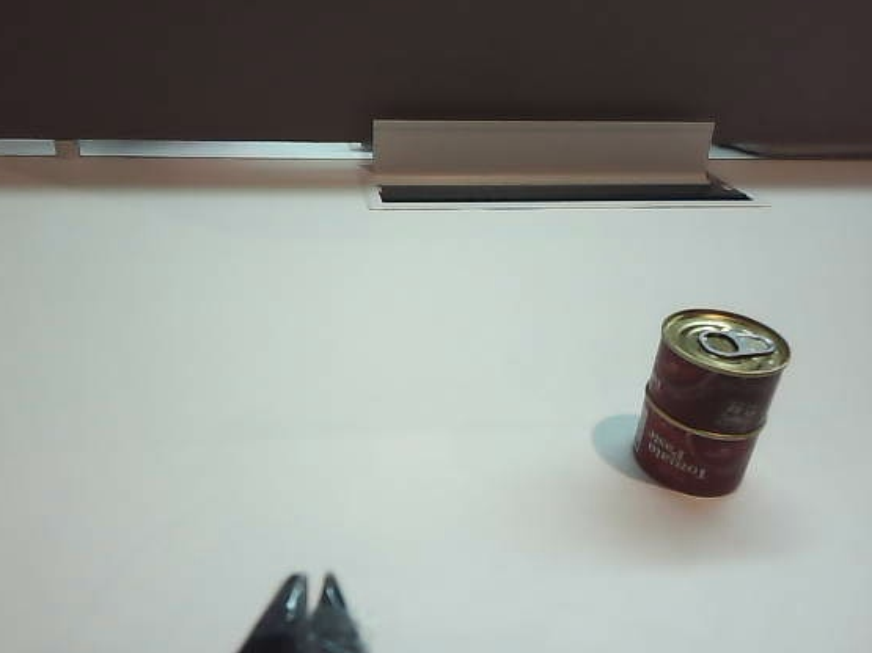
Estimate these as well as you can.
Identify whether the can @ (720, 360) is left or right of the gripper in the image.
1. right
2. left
1
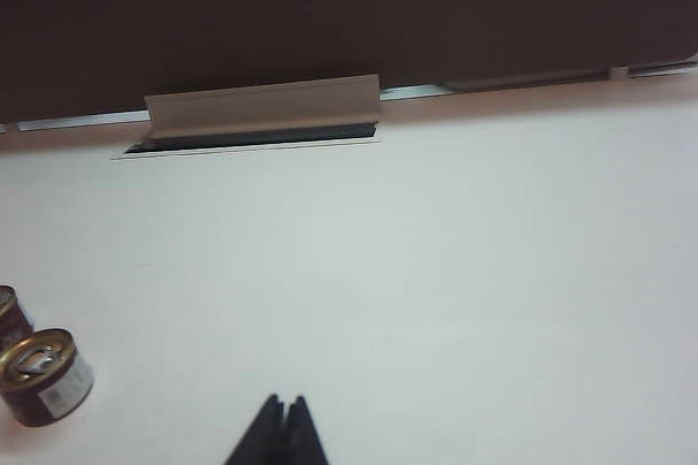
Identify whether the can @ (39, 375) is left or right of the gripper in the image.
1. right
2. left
2
